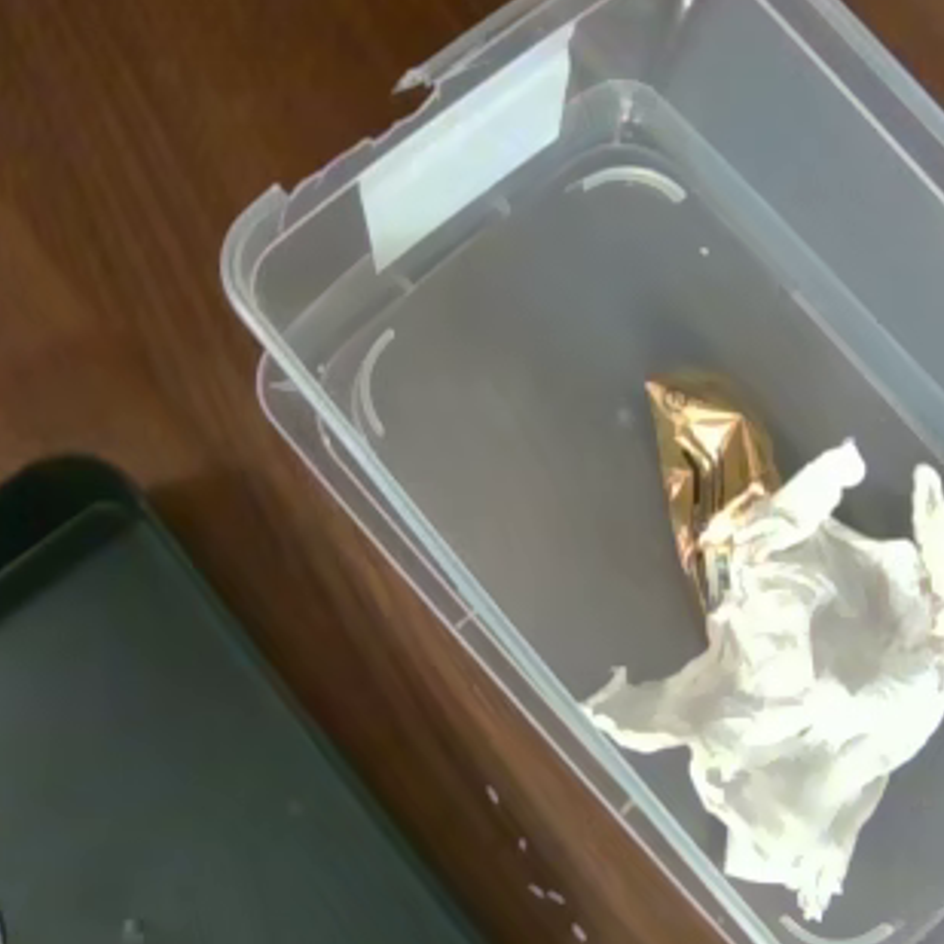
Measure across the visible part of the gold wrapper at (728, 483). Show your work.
Physical size: about 3.9 cm
Endpoints: (666, 496), (777, 474)
Apparent size = sqrt((777 - 666)^2 + (496 - 474)^2) = 113 px
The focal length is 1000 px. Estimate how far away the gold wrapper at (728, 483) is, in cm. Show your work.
Depth = focal length * physical size / apparent size = 1000 * 3.9 / 113 = 34.5 cm
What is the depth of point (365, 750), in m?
0.343
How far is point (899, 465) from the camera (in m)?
0.367
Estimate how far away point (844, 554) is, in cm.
32.6
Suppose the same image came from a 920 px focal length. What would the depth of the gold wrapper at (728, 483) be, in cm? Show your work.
Depth = focal length * physical size / apparent size = 920 * 3.9 / 113 = 31.8 cm
